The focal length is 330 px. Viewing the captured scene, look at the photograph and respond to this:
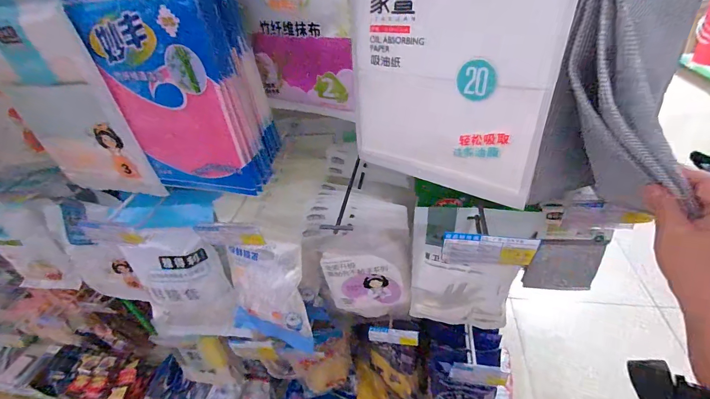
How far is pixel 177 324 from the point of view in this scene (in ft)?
2.491

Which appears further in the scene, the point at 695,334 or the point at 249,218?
the point at 249,218

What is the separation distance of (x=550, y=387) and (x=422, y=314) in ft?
3.160

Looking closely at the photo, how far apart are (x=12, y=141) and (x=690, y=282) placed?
3.441 feet

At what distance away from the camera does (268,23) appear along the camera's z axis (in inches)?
16.46

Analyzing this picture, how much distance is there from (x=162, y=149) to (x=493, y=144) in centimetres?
41.3

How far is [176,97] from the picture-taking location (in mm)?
393

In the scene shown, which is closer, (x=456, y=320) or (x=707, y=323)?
(x=707, y=323)

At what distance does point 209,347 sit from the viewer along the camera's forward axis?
2.738 ft

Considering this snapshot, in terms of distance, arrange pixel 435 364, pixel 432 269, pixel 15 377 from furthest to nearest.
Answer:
pixel 15 377 → pixel 435 364 → pixel 432 269

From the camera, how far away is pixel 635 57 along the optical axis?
10.25 inches

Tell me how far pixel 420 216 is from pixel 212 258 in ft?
1.281

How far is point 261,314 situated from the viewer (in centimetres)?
62.3

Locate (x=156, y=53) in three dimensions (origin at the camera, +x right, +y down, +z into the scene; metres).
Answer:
(-0.220, -0.162, 0.364)

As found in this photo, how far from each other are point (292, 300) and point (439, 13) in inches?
18.48

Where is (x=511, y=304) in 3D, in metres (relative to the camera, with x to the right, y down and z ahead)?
(0.703, 0.474, 1.480)

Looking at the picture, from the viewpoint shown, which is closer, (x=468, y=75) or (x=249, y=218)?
(x=468, y=75)

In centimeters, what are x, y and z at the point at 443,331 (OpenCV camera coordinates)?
(18.9, 28.2, 70.2)

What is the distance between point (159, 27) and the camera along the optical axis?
344 millimetres

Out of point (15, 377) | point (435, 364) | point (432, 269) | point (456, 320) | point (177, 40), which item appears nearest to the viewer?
point (177, 40)

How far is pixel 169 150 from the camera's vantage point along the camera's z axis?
0.447 meters

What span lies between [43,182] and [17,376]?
126.6 centimetres

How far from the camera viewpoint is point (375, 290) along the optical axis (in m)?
0.556
